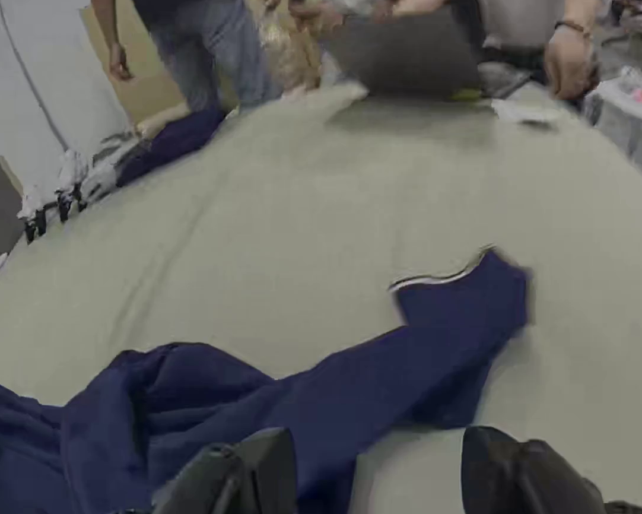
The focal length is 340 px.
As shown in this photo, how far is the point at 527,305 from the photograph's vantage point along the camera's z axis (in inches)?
8.17

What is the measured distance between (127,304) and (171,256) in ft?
0.279

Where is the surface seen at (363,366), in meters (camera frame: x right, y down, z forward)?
(0.025, 0.068, 0.201)

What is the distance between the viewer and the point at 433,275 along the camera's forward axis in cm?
26.2

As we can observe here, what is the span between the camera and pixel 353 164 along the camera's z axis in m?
0.449

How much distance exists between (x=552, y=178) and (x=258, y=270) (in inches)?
13.23

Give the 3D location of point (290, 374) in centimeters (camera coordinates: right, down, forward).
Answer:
(-2.4, 8.4, 23.6)

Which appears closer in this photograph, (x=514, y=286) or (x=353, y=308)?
(x=514, y=286)

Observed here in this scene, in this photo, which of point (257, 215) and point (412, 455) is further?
point (257, 215)

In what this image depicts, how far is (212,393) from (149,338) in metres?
0.133

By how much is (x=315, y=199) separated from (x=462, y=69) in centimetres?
34.9

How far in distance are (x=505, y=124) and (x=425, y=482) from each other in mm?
488

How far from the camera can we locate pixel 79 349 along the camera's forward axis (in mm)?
358

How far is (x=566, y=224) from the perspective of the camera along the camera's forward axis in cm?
25.7

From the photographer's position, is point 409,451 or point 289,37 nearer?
point 409,451

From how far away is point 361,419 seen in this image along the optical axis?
17.7 cm

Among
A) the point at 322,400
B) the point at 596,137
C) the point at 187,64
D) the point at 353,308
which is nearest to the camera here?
the point at 322,400

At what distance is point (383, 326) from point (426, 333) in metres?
0.040

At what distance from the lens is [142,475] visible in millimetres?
193

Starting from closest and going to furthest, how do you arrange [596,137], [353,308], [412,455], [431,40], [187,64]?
[412,455] → [353,308] → [596,137] → [431,40] → [187,64]

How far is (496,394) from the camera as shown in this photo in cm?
17.5

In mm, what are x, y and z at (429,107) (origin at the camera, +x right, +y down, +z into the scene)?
(187, -275, 554)

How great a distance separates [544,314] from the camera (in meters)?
0.202
